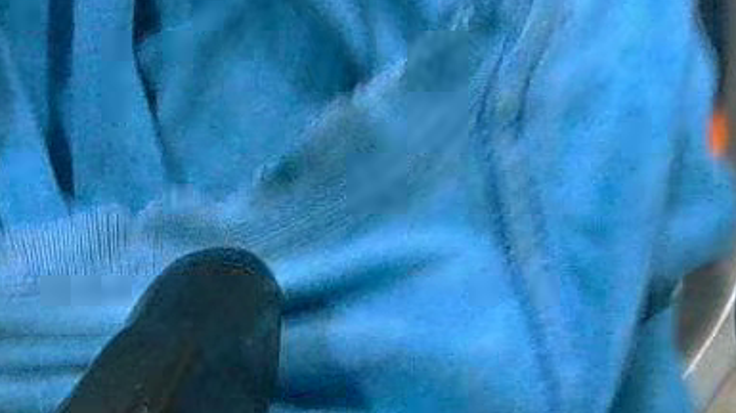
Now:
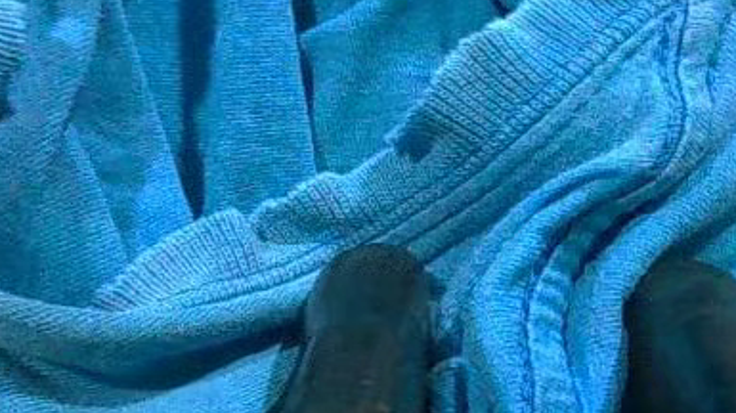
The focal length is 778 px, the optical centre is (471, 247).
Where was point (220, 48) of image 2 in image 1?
[85, 55]
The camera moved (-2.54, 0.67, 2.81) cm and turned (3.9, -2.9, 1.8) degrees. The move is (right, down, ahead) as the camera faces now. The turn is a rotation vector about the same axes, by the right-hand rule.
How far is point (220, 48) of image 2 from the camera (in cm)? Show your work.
Match in image 1: (85, 55)
Lens distortion: small
With the camera's turn undone = (85, 55) rotated by (-3.9, 2.9, -1.8) degrees = (133, 125)
Shift in x = 133 - 220 = -87 px
Pixels from centre = 133 - 471 = -338 px
Depth = (focal length * move right - pixels from centre * move ahead) / shift = (778 * (-2.54) - (-338) * 2.81) / (-87) = (-1976.12 - (-949.78)) / (-87) = -1026.34 / (-87) = 11.8 cm
